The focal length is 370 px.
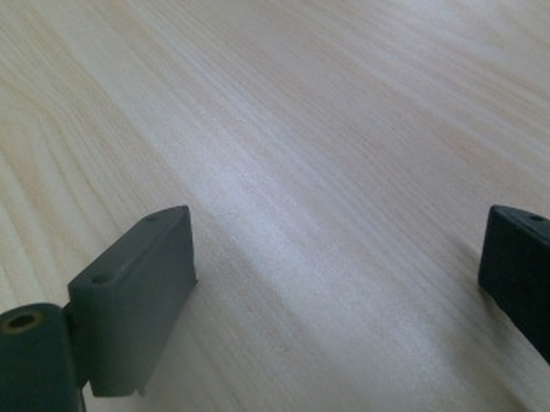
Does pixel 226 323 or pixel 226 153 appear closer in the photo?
pixel 226 323

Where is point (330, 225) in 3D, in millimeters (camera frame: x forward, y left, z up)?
(111, -17, -6)

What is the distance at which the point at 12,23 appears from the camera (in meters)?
0.169

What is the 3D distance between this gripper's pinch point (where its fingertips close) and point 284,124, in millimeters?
42

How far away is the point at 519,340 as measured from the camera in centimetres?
9.1

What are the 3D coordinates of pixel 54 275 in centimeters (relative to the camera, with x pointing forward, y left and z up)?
(11.0, 6.2, -2.0)

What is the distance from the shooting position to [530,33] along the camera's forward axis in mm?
144

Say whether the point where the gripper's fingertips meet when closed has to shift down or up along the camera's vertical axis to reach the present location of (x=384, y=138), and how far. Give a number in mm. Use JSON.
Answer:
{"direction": "up", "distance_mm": 30}

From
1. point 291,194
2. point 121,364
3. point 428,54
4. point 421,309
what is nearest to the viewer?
point 121,364

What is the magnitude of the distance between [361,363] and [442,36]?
0.130 m

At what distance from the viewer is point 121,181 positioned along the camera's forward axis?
0.124 meters

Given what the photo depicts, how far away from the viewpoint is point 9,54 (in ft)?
0.521

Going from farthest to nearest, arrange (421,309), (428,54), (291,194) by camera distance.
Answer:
(428,54) > (291,194) > (421,309)

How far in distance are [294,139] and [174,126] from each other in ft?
0.140

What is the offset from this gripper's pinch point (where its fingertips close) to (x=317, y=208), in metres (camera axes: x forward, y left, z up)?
(0.002, 0.005, 0.006)

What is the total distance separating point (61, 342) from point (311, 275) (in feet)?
0.206

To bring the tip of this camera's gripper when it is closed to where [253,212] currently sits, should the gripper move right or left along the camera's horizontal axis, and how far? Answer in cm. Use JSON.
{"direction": "left", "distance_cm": 2.4}

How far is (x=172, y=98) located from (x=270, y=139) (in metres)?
0.042

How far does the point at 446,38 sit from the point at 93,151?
14.1 cm

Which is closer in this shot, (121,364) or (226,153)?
(121,364)

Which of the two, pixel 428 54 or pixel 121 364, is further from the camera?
pixel 428 54

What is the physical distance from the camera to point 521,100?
0.128 m

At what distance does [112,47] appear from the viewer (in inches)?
6.18

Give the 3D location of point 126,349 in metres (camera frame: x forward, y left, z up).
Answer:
(0.065, 0.025, -0.024)

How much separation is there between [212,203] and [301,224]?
2.9cm

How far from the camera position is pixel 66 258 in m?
0.113

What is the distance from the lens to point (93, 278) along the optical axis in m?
0.064
